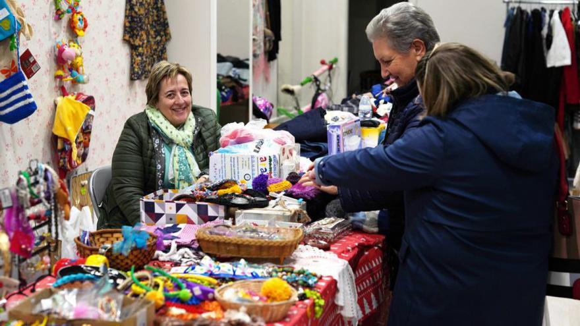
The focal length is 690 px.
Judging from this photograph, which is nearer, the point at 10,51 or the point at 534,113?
the point at 534,113

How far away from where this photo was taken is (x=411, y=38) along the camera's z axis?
2684mm

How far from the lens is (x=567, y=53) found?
7.06m

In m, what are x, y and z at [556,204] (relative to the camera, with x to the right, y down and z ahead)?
(0.89, 0.14, 2.31)

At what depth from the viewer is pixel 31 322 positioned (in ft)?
5.47

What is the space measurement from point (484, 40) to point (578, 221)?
585cm

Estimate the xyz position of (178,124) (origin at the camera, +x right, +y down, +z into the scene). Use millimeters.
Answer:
(-576, -197, 3551)

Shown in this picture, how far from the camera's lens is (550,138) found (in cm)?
206

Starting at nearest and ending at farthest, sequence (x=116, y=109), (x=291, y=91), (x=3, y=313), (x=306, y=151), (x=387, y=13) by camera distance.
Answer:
1. (x=3, y=313)
2. (x=387, y=13)
3. (x=306, y=151)
4. (x=116, y=109)
5. (x=291, y=91)

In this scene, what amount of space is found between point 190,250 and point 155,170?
1.17 m

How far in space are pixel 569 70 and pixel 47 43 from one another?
5237 mm

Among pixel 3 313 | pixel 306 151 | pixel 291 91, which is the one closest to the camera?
pixel 3 313

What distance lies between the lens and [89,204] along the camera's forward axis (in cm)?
514

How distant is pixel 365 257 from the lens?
2.59 meters

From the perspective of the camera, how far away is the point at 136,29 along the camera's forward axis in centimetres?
561

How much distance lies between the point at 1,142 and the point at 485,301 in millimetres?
3077

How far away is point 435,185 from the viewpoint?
6.85ft

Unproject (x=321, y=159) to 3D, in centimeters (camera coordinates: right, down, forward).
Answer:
(11, -1, 240)

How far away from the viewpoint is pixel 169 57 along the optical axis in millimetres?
6129

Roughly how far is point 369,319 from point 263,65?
214 inches

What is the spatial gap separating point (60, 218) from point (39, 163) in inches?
6.6

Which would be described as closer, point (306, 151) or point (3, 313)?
point (3, 313)

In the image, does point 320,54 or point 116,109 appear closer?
point 116,109
